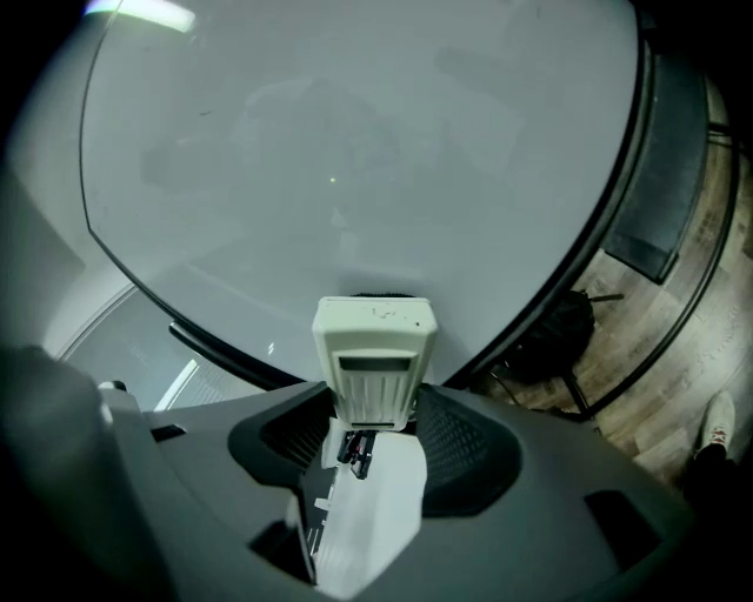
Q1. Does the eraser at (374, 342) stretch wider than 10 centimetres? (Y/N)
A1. N

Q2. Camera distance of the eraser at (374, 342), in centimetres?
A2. 7.1 centimetres

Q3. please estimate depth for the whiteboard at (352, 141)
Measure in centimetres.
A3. 5.8 centimetres

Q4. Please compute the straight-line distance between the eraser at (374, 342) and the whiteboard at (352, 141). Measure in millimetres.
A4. 84 millimetres

